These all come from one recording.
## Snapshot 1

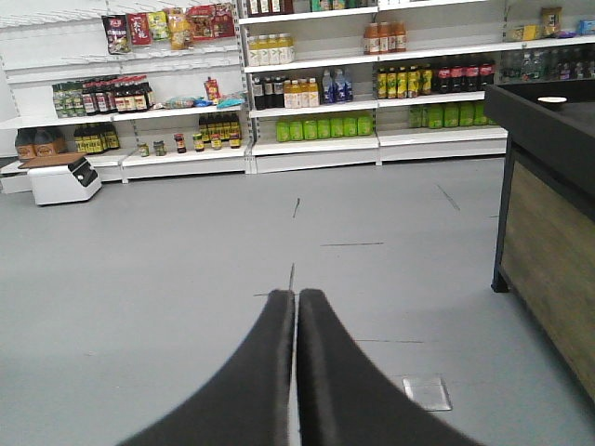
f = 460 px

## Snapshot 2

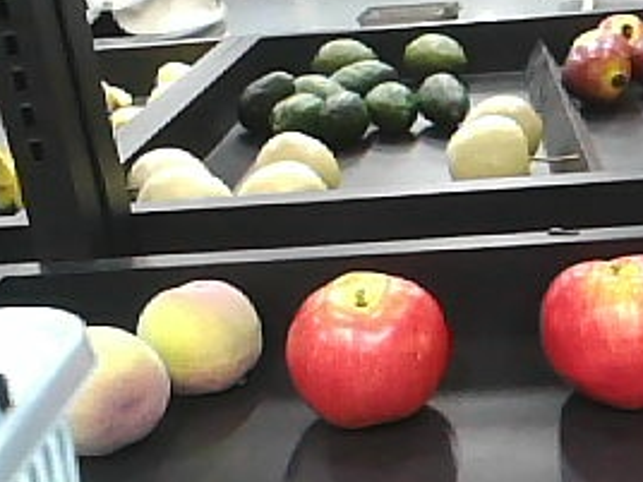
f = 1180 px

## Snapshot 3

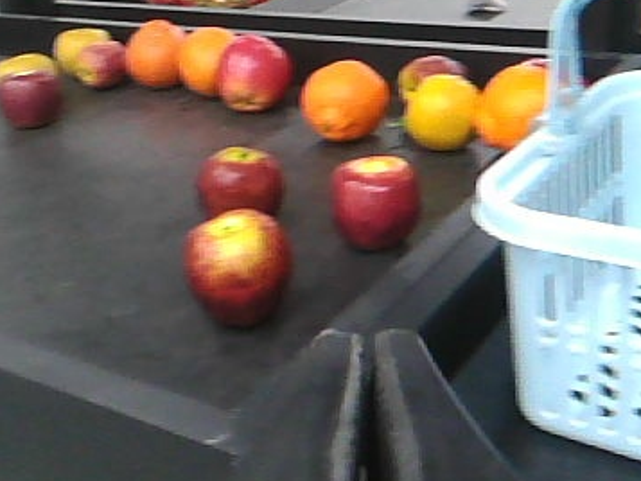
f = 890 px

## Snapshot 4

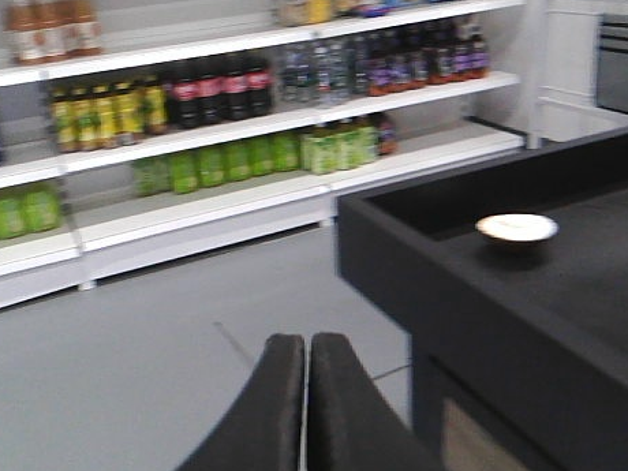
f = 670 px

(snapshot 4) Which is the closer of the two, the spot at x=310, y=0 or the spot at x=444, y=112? Looking at the spot at x=310, y=0 and the spot at x=444, y=112, the camera sits closer to the spot at x=310, y=0.
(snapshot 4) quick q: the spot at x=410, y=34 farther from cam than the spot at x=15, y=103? yes
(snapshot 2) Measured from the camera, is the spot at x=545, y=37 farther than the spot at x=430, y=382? yes
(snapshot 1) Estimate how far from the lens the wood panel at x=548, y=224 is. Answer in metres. The range from the camera to the wood panel at x=548, y=224 is 1.28 m.
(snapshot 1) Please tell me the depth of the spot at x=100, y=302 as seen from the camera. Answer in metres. The depth at the spot at x=100, y=302 is 1.94 m.
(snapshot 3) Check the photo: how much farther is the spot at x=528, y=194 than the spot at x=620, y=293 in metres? Along the viewing axis, the spot at x=528, y=194 lies beyond the spot at x=620, y=293 by 0.07 m.
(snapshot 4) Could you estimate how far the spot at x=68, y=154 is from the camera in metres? The z-distance from the camera to the spot at x=68, y=154 is 2.30 m.
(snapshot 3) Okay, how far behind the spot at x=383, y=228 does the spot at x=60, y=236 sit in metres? The distance from the camera to the spot at x=60, y=236 minus the distance to the spot at x=383, y=228 comes out to 0.12 m.
